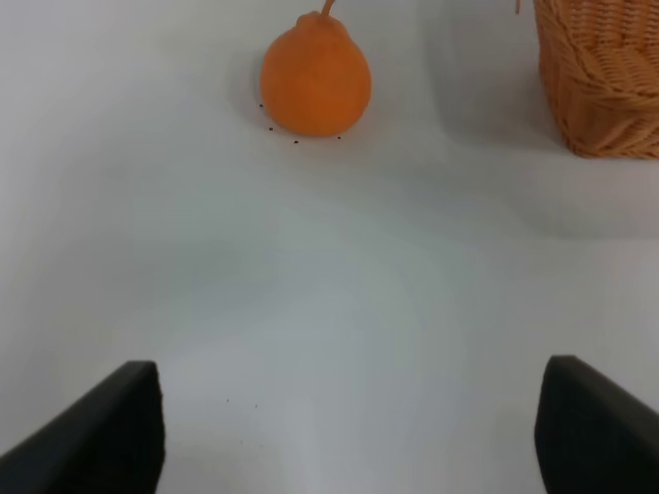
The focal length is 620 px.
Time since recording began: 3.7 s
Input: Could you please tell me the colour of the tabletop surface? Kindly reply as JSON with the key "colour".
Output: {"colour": "light grey"}
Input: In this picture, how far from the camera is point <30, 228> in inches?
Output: 17.2 in
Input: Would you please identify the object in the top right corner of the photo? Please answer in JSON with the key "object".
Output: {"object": "woven basket"}
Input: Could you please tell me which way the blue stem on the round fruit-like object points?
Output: The stem is orange, pointing up.
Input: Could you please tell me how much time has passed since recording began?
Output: 3.7 seconds
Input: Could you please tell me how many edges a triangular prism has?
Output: A triangular prism has nine edges.
